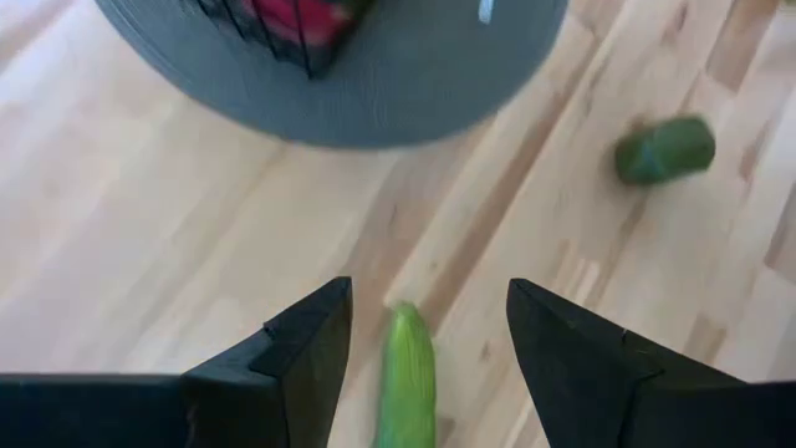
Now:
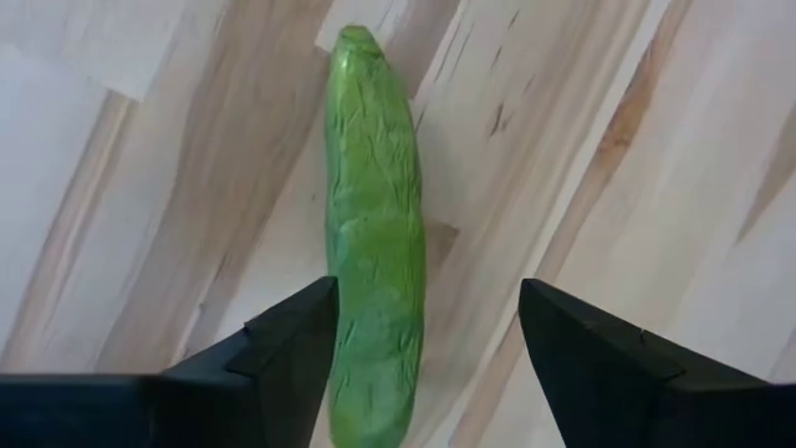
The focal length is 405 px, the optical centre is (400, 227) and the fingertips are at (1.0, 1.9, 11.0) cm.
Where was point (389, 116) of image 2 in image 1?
[421, 356]
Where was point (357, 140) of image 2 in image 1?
[402, 373]
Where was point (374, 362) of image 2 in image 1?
out of view
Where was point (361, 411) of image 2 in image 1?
out of view
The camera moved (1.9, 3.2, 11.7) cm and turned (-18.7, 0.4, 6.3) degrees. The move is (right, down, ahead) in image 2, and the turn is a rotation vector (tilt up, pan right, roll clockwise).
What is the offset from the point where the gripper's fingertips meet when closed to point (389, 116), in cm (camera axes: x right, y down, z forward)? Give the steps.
Match in image 1: (421, 356)
Lens distortion: small
Corrected for the turn = (421, 356) rotated by (18.7, -0.4, -6.3) degrees = (424, 217)
Disparity in y = 217 − 116 = 101 px
Pixels from centre = 217 − 227 = -10 px
Depth = (focal length × move down − pixels from centre × move ahead) / disparity = (405 × 3.2 − (-10) × 11.7) / 101 = (1296 − (-117)) / 101 = 1413 / 101 = 14.0 cm
Right of the camera = (x − centre x) × depth / focal length = (389 − 400) × 14.0 / 405 = -0.4 cm
Down from the camera = (y − centre y) × depth / focal length = (116 − 227) × 14.0 / 405 = -3.8 cm
From the fingertips = (right, down, depth) − fingertips = (-0.4, -3.8, 14.0) − (1.0, 1.9, 11.0) = (-1.4, -5.7, 3.0) cm
Between the fingers? no
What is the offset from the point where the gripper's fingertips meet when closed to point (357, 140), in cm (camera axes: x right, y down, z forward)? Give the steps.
Match in image 1: (402, 373)
Lens distortion: small
Corrected for the turn = (402, 373) rotated by (18.7, -0.4, -6.3) degrees = (407, 234)
Disparity in y = 234 − 140 = 94 px
Pixels from centre = 234 − 227 = 7 px
Depth = (focal length × move down − pixels from centre × move ahead) / disparity = (405 × 3.2 − 7 × 11.7) / 94 = (1296 − 81.9) / 94 = 1214.1 / 94 = 12.9 cm
Right of the camera = (x − centre x) × depth / focal length = (357 − 400) × 12.9 / 405 = -1.4 cm
Down from the camera = (y − centre y) × depth / focal length = (140 − 227) × 12.9 / 405 = -2.8 cm
From the fingertips = (right, down, depth) − fingertips = (-1.4, -2.8, 12.9) − (1.0, 1.9, 11.0) = (-2.4, -4.7, 1.9) cm
Between the fingers? no
